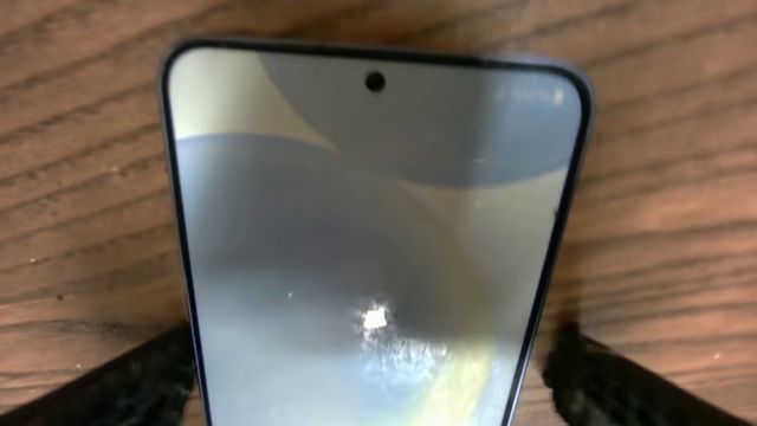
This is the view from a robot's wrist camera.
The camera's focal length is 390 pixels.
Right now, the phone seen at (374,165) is 5.0 centimetres from the gripper tips.
